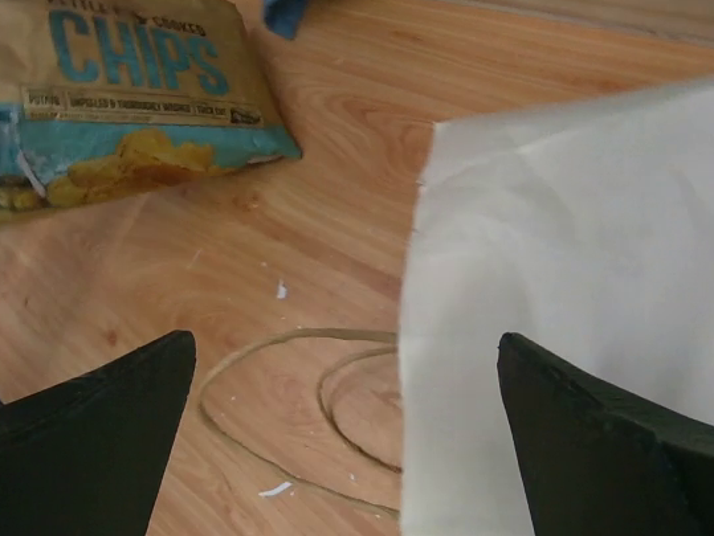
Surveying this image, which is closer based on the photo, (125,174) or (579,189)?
(579,189)

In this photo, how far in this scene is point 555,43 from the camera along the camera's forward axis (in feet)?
1.12

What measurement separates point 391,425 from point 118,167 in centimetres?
24.6

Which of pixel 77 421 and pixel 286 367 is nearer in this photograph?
pixel 77 421

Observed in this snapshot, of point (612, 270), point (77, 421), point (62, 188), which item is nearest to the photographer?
point (77, 421)

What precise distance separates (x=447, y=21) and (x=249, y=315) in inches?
10.41

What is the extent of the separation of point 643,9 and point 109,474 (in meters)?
0.35

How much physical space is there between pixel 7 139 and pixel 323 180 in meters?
0.20

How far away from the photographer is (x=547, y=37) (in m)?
0.35

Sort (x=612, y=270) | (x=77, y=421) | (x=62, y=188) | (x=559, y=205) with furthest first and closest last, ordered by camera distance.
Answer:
(x=62, y=188) > (x=559, y=205) > (x=612, y=270) > (x=77, y=421)

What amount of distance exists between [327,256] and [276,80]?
171 millimetres

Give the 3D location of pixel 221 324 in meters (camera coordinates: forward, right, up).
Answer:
(0.400, -0.105, -0.044)

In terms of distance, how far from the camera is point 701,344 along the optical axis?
0.18 m

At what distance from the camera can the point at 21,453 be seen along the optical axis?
0.08 m

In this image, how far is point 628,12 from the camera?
1.007 ft

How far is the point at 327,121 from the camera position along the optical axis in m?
0.41

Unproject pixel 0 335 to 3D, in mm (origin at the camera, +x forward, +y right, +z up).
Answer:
(511, -353, -67)

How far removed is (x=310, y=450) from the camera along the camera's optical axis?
0.34m

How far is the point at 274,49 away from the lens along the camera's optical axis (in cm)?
45.0

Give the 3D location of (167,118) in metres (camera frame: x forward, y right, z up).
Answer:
(0.352, -0.128, 0.101)

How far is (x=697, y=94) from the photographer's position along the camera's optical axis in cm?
20.4

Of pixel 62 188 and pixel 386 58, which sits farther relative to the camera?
pixel 386 58

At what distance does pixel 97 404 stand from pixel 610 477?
9.2 centimetres
